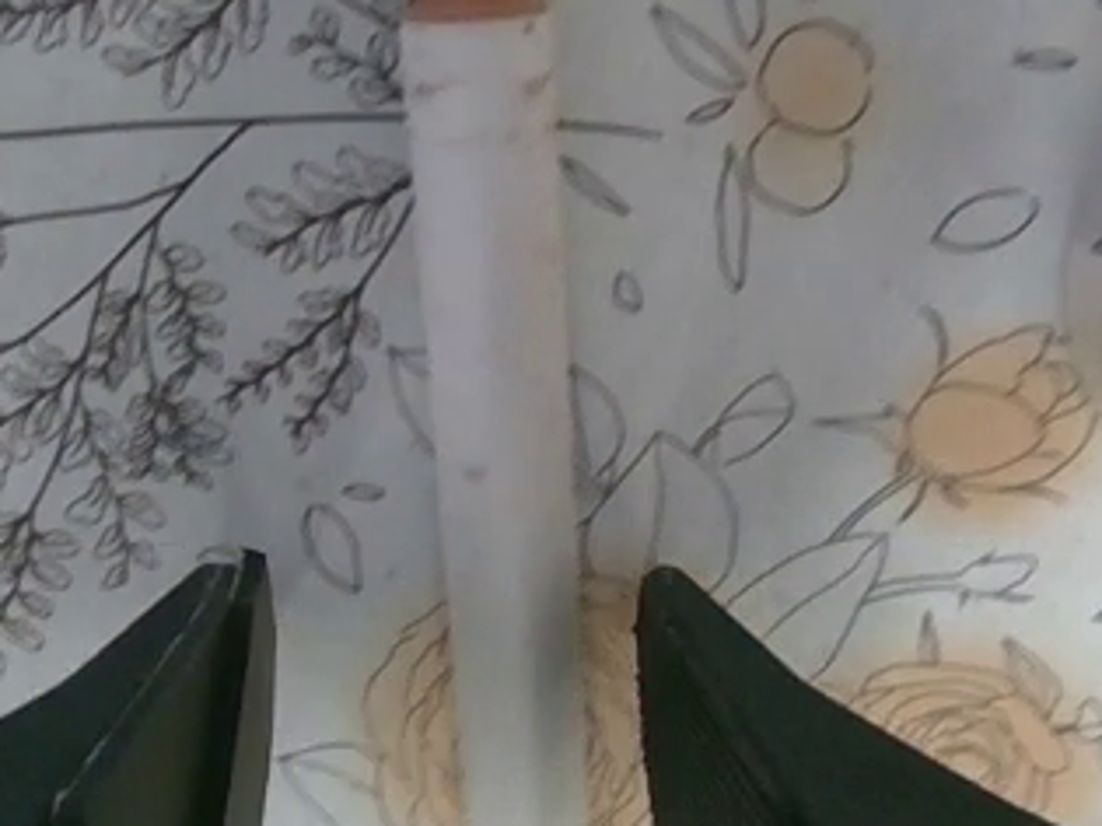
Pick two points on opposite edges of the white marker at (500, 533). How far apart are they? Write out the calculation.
Physical size ≈ 1.3 cm
Edge pixels: (443, 537), (579, 529)
Apparent size = sqrt((579 - 443)^2 + (537 - 529)^2) = 136 px
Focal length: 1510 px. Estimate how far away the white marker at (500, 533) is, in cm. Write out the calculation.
Distance = focal length * physical size / apparent size = 1510 * 1.3 / 136 = 14.4 cm
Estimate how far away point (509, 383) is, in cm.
14.4
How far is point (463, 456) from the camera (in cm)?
14.5
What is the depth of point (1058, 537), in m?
0.151
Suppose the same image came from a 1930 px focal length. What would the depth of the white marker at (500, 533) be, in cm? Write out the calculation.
Distance = focal length * physical size / apparent size = 1930 * 1.3 / 136 = 18.4 cm
